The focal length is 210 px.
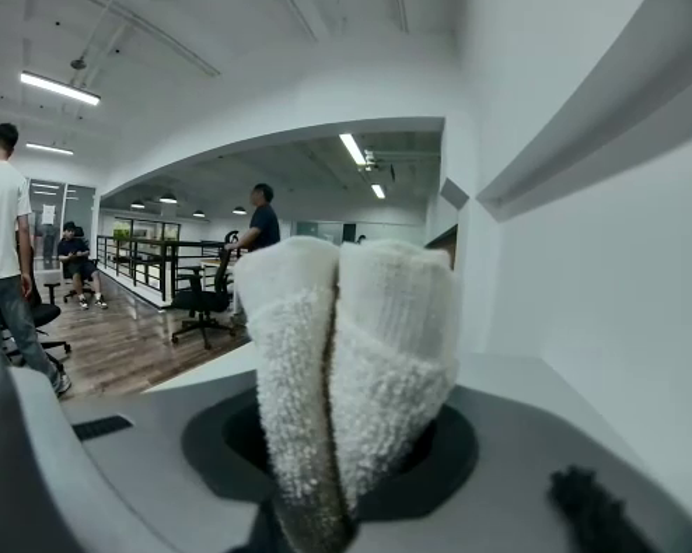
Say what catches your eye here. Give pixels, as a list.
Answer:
- cloth (341, 360)

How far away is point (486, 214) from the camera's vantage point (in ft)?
3.78

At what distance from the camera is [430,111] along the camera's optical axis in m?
1.26

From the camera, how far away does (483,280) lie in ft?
3.87

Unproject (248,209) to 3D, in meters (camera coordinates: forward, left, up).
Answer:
(4.711, 2.399, 1.637)

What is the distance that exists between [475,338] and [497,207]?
82.1 centimetres

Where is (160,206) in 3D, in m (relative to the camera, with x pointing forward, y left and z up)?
(4.174, 4.836, 1.747)

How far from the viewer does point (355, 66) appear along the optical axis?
1365mm

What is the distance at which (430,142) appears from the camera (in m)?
3.13

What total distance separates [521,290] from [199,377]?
1.24 metres

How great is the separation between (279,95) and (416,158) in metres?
2.50

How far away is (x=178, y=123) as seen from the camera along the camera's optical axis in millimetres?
2129

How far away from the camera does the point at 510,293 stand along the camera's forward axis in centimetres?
94.4

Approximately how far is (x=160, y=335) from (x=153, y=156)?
2.92 meters

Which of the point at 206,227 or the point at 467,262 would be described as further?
the point at 206,227

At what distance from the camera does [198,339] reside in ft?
6.54

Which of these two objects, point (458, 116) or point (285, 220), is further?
point (285, 220)

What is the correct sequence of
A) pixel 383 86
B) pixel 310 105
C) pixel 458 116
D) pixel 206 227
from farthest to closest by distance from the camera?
pixel 206 227 > pixel 310 105 > pixel 383 86 > pixel 458 116
